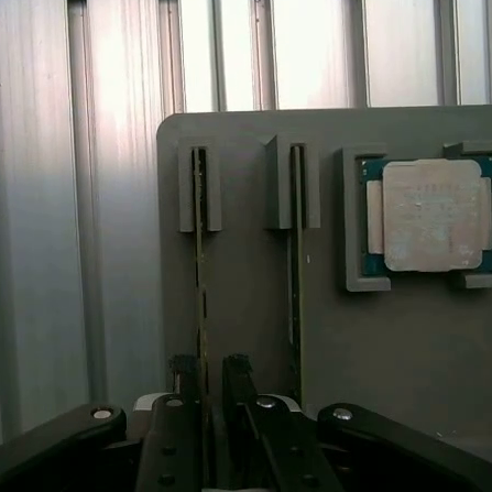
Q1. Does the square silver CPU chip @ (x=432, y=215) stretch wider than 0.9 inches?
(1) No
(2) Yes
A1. 2

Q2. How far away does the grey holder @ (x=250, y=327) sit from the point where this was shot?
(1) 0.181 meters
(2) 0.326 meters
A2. 1

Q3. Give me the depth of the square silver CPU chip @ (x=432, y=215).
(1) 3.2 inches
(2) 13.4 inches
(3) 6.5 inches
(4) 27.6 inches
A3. 3

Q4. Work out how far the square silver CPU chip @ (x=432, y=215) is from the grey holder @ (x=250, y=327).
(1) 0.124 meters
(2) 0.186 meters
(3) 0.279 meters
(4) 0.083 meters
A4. 4

